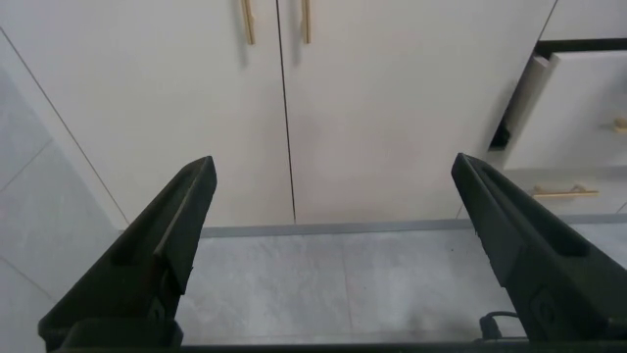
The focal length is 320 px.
**Question:** What's nearer the camera in this picture, the cabinet doors near [293, 108] or point [571, 146]?
**Answer:** The cabinet doors near [293, 108].

**Question:** If you measured from the camera, would point [458, 318] or the ajar drawer near [578, 98] be closer?
**Answer:** The ajar drawer near [578, 98].

**Question:** Can you tell me whether point [586, 137] or point [403, 99] is closer to the camera?
**Answer:** Point [403, 99].

**Question:** Distance of the ajar drawer near [578, 98] relative to the cabinet doors near [293, 108]? Roughly is fine.
**Answer:** 54 centimeters.

**Question:** From the camera, how far is point [164, 106]? Roughly is fine.
**Answer:** 56 centimeters.

**Question:** What's the range from the camera to point [392, 126]? Roughly is fine.
**Answer:** 62 centimeters.

